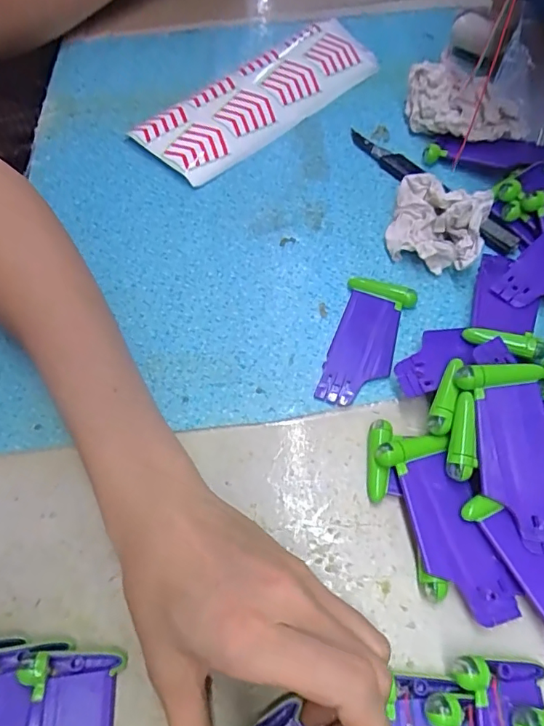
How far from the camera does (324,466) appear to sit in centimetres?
27.5

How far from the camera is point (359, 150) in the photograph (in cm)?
39.6

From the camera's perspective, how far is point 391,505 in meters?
0.26

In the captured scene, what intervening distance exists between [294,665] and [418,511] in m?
0.10

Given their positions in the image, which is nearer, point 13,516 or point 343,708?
point 343,708

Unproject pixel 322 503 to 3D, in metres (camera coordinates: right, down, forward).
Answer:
(0.027, 0.075, 0.265)

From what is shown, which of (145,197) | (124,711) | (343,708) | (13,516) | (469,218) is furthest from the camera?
(145,197)

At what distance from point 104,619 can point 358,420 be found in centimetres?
16.5

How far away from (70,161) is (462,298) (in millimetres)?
325

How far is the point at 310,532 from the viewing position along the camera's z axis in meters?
0.26

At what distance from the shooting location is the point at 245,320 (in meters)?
0.32

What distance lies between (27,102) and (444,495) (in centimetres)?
58.6

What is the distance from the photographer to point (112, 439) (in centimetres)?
24.1

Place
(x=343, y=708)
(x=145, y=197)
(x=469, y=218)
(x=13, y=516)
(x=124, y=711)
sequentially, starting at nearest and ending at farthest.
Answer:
(x=343, y=708), (x=124, y=711), (x=13, y=516), (x=469, y=218), (x=145, y=197)

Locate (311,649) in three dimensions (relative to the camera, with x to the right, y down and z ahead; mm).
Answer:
(14, 102, 178)

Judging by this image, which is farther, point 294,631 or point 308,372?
point 308,372

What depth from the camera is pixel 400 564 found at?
248 millimetres

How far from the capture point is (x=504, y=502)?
24.0cm

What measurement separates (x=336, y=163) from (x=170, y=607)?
0.33 metres

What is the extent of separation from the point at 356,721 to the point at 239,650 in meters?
0.04

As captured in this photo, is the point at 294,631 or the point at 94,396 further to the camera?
the point at 94,396

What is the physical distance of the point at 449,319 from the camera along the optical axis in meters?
0.32

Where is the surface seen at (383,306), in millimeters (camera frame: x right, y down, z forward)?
(71, -36, 315)
